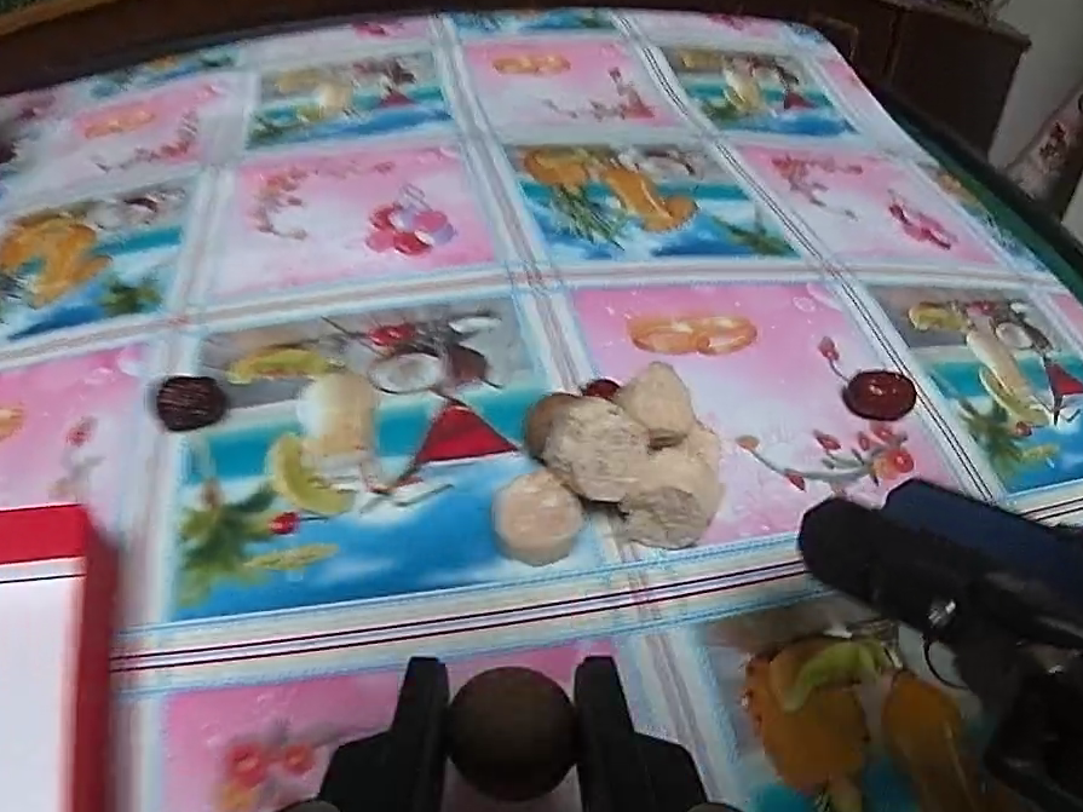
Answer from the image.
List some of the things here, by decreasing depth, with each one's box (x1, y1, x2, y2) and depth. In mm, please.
- beige dried chunk: [613, 361, 696, 448]; 214 mm
- beige dried chunk: [491, 470, 584, 565]; 205 mm
- beige dried chunk: [543, 398, 651, 502]; 199 mm
- beige dried chunk: [621, 428, 725, 549]; 199 mm

